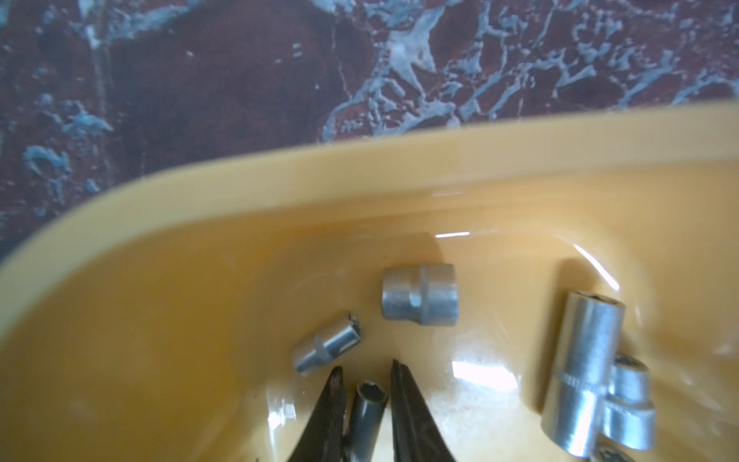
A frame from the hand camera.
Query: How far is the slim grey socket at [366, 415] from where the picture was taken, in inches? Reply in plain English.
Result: The depth of the slim grey socket at [366, 415] is 3.4 in.
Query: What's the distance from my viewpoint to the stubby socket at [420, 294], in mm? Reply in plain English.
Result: The distance from the camera to the stubby socket at [420, 294] is 81 mm.
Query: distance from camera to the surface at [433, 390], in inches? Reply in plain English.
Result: From where the picture was taken, the surface at [433, 390] is about 3.8 in away.
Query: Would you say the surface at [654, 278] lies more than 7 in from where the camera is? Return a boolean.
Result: false
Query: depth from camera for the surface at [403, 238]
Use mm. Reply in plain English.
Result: The depth of the surface at [403, 238] is 91 mm.
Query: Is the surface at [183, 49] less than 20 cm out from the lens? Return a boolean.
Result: true
